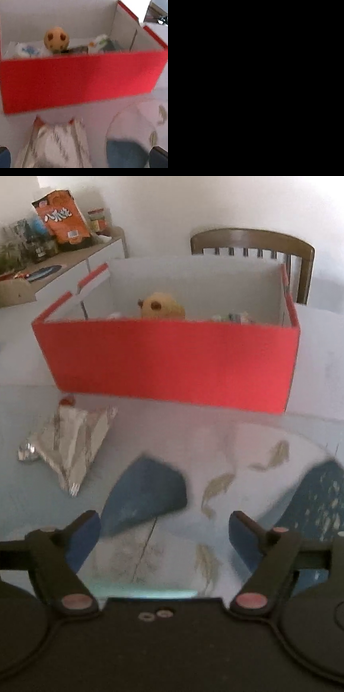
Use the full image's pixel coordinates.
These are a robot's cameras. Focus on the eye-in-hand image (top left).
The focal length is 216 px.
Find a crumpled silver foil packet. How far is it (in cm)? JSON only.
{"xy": [53, 154], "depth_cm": 25.6}
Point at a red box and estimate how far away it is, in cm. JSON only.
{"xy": [82, 78], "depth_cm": 31.2}
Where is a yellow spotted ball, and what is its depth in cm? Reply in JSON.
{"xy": [57, 40], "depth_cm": 36.4}
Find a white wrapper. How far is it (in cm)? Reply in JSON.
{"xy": [25, 49], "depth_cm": 36.5}
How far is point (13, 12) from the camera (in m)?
0.400
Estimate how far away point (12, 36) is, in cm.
43.9
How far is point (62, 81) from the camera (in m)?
0.305
